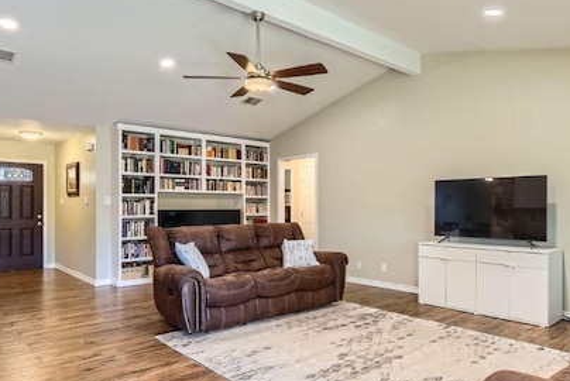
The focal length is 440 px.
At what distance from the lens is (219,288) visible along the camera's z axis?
390 cm

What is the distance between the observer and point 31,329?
12.9 feet

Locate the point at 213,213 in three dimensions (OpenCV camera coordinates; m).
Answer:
(-1.23, 0.40, 7.29)

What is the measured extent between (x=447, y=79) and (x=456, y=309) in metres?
2.81

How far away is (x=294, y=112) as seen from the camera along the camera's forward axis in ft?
23.2

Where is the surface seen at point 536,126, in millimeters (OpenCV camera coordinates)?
(2702, -679, 5025)

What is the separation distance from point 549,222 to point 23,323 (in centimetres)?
561

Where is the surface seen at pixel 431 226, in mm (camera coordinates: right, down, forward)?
(1869, 481, 5811)

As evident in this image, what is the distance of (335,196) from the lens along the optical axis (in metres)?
6.98

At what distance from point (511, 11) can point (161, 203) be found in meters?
5.16

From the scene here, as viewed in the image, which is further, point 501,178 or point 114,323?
point 501,178

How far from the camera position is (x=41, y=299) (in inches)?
203

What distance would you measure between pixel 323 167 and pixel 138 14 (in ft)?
12.8

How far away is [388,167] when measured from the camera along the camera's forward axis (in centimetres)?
629

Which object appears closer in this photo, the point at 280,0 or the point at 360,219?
the point at 280,0

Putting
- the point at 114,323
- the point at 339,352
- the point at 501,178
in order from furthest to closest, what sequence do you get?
the point at 501,178
the point at 114,323
the point at 339,352

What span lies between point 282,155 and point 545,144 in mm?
4057

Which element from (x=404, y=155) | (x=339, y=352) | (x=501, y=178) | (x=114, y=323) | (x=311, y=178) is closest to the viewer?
(x=339, y=352)

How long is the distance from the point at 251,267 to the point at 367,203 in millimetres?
2405

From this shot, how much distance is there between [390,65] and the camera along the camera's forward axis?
5.47 meters

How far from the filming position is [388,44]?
5.31m

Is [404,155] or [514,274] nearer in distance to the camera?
[514,274]

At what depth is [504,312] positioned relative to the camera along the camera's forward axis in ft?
15.5
